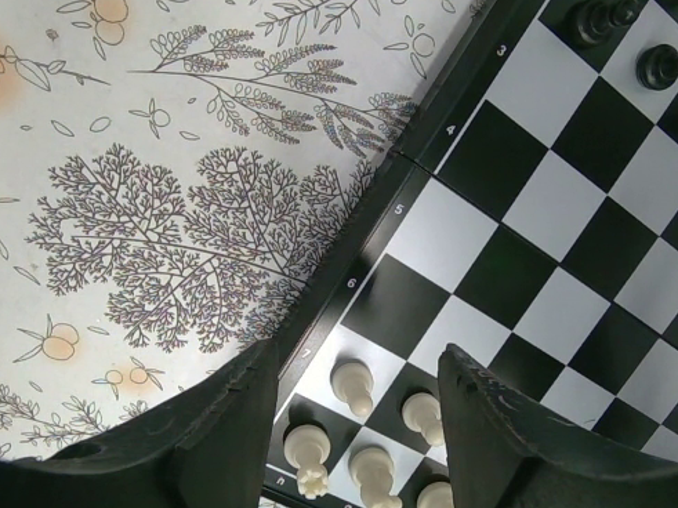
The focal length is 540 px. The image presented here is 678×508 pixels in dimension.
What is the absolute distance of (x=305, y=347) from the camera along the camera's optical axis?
199 mm

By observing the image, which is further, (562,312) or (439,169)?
(562,312)

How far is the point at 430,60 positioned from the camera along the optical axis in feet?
0.659

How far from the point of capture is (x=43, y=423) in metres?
0.207

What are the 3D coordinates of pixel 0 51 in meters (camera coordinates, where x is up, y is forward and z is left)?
(0.064, 0.179, 0.108)

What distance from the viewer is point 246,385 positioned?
109 millimetres

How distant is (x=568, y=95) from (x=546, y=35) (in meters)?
0.023

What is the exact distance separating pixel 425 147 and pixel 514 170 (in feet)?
0.116

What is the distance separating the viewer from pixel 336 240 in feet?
0.686

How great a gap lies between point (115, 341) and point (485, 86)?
16.5 cm

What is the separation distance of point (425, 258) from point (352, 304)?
32 millimetres

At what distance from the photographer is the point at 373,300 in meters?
0.200

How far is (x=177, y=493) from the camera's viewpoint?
0.227ft

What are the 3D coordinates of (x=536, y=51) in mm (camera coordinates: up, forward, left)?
(71, 189, -69)

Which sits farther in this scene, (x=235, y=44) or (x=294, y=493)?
(x=294, y=493)

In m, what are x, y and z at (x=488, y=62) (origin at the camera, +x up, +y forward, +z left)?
(0.066, 0.188, -0.052)

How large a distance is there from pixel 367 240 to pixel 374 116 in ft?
0.154

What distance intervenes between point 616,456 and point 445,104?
143 millimetres

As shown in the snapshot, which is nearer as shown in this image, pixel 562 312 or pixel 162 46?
pixel 162 46

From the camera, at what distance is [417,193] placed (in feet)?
0.636

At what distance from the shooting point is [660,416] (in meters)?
0.234
